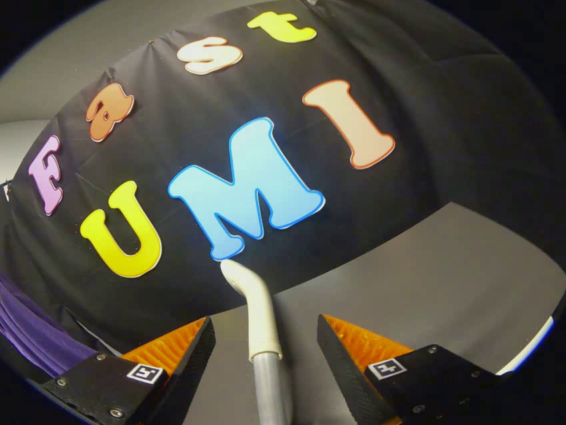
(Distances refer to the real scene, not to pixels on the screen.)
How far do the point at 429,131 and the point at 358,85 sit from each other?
0.847 ft

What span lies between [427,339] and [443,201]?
57.8 centimetres

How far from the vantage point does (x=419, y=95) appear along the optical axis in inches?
17.65

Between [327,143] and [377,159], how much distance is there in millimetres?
149

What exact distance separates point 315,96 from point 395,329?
61.6cm

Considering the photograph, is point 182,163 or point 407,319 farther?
point 182,163

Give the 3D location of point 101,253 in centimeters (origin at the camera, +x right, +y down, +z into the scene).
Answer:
(-61.2, 14.8, 54.2)

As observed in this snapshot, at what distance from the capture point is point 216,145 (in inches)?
21.34

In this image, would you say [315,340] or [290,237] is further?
[290,237]

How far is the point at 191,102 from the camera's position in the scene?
0.519m

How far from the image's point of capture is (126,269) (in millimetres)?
553

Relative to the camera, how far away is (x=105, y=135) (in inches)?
19.97

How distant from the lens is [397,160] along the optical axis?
0.553 meters

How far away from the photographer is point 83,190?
1.713 feet

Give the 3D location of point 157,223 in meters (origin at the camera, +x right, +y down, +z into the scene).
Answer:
(-0.362, 0.033, 0.561)

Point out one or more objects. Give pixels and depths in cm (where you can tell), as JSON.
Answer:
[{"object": "grey hose", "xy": [273, 398]}, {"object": "black cloth wall", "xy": [429, 131], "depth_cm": 49.4}, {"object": "purple garment", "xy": [20, 315]}, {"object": "white steamer wand", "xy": [257, 311]}]

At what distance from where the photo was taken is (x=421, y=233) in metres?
0.286

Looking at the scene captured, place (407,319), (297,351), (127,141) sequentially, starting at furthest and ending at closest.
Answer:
(127,141), (297,351), (407,319)
